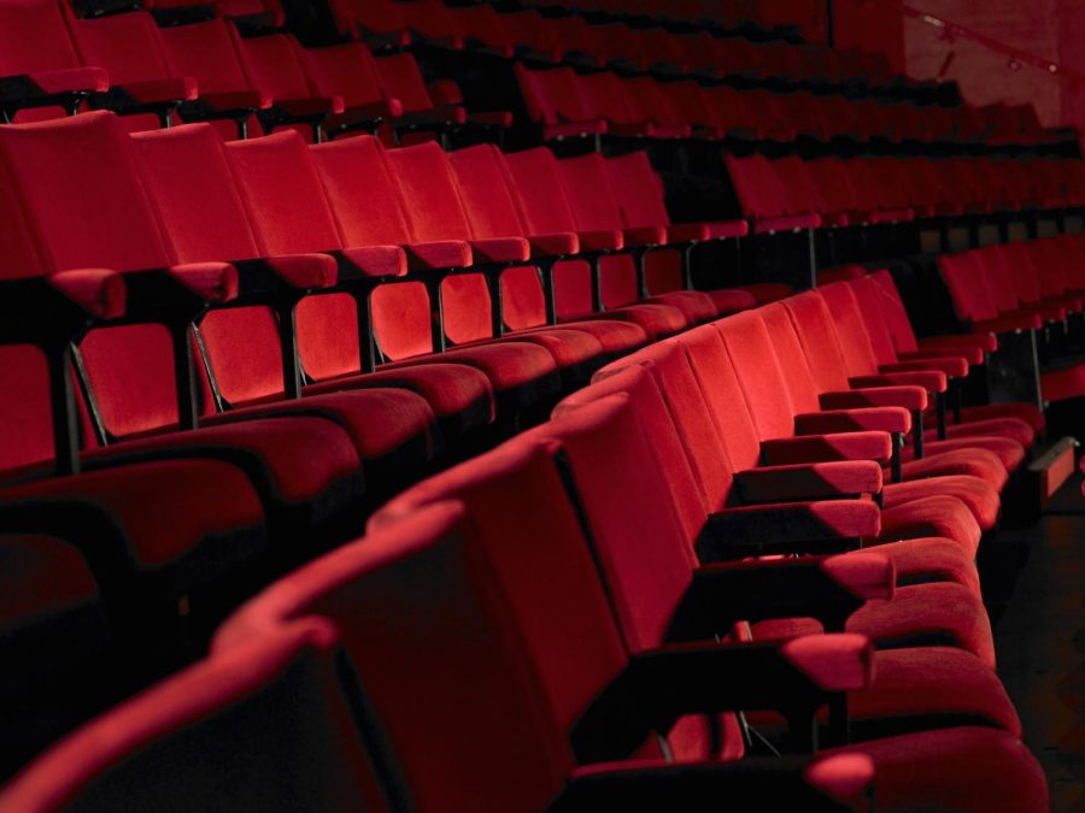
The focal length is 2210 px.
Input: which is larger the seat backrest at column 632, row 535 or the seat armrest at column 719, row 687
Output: the seat backrest
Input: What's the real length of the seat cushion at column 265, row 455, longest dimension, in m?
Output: ~0.41 meters
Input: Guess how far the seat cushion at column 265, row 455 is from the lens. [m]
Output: ~3.24 meters
